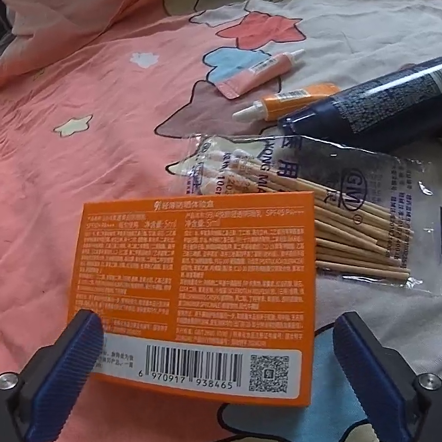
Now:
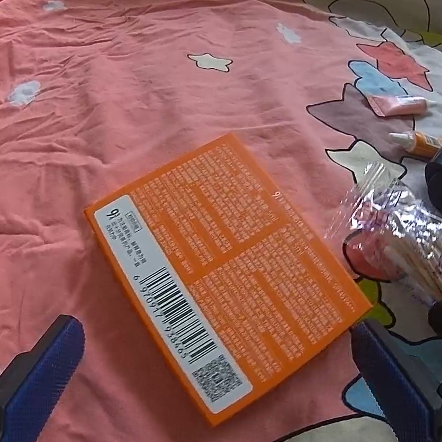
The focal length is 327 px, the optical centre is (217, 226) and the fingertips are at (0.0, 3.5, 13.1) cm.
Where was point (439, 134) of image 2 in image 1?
[312, 82]
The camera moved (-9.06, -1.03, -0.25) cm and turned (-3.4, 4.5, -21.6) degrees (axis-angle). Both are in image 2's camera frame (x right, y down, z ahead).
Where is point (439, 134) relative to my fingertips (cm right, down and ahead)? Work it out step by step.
In image 1: (312, 82)
Lens distortion: too large to triangulate
Estimated depth ~ 20.7 cm
Right of the camera ~ 17.6 cm
Down from the camera ~ -7.3 cm
Offset = (right, down, depth) - fingertips = (17.6, -7.3, 20.7) - (0.0, 3.5, 13.1) = (17.6, -10.8, 7.6) cm
Between the fingers? no
